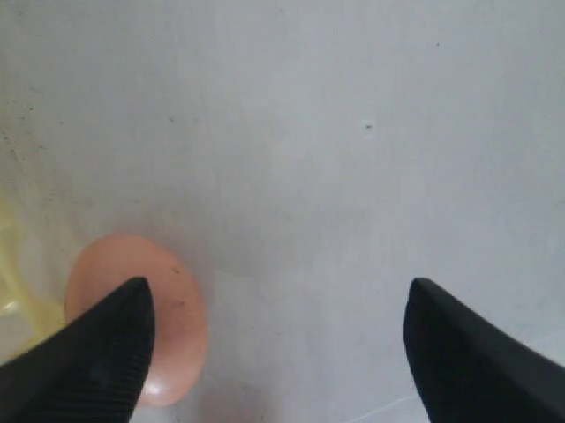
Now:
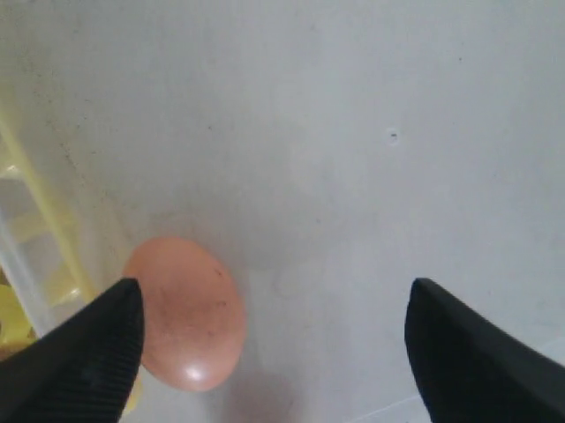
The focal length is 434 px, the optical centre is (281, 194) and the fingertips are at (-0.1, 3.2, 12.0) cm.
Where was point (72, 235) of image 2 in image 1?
[14, 238]
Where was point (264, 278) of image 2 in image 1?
[236, 283]
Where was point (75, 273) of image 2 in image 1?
[12, 282]
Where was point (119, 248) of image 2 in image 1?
[69, 250]
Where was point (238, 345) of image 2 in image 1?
[200, 352]
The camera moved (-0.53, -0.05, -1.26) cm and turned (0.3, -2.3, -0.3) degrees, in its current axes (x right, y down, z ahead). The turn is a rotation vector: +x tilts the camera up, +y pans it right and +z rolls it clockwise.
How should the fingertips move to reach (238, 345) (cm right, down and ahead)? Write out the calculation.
Match in image 1: (200, 352)
Lens distortion: small
With the camera's turn undone = (200, 352) rotated by (-0.3, 2.3, 0.3) degrees = (217, 353)
Parallax in x = 217 - 238 = -21 px
Pixels from centre = 217 - 281 = -64 px
Depth = (focal length × move right - pixels from centre × move ahead) / parallax = (434 × (-0.53) - (-64) × (-1.26)) / (-21) = (-230.02 - 80.64) / (-21) = -310.66 / (-21) = 14.8 cm
Right of the camera = (x - centre x) × depth / focal length = (238 - 281) × 14.8 / 434 = -1.5 cm
Down from the camera = (y - centre y) × depth / focal length = (345 - 194) × 14.8 / 434 = 5.1 cm
From the fingertips = (right, down, depth) - fingertips = (-1.5, 5.1, 14.8) - (-0.1, 3.2, 12.0) = (-1.4, 1.9, 2.8) cm
Between the fingers? no
